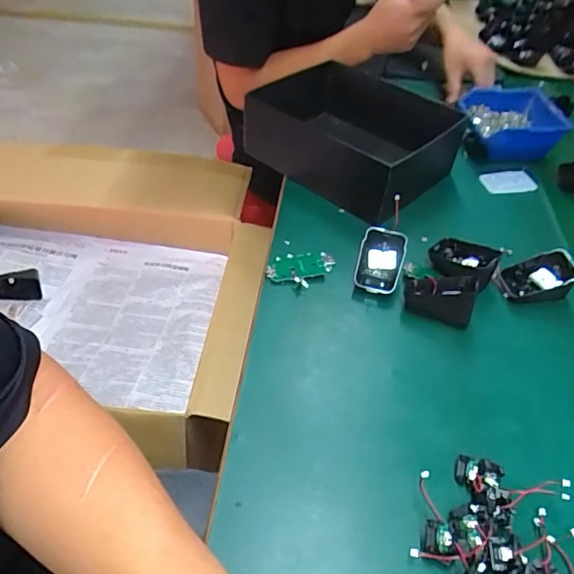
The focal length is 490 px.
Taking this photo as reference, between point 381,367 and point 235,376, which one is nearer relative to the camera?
point 381,367

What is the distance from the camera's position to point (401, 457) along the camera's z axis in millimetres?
394

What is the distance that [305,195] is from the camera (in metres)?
0.619

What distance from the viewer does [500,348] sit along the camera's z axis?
0.471 meters

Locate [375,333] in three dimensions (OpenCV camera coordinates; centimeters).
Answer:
(8.5, 4.5, 47.6)

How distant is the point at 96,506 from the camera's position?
1.006 feet

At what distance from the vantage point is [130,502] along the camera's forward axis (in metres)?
0.314

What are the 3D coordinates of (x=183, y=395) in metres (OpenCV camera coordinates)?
(-0.138, 0.145, 0.660)

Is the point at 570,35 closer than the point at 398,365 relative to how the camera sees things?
No

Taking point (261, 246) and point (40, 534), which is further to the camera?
point (261, 246)

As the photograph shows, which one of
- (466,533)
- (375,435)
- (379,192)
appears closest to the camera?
(466,533)

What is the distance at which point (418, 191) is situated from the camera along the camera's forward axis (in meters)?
0.630

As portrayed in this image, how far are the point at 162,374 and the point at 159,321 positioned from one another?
0.095 meters

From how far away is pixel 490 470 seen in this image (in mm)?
370

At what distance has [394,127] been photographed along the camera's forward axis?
68.6cm

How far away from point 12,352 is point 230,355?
29.7 centimetres

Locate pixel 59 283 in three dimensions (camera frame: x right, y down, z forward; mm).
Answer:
(-362, -6, 783)

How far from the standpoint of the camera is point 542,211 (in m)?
0.644

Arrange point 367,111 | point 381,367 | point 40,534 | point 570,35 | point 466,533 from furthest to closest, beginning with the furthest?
point 570,35 → point 367,111 → point 381,367 → point 466,533 → point 40,534

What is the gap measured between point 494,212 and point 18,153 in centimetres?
163.6

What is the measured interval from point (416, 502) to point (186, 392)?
14.71 inches

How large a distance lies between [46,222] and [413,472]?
72.1 centimetres

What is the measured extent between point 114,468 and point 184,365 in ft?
1.198
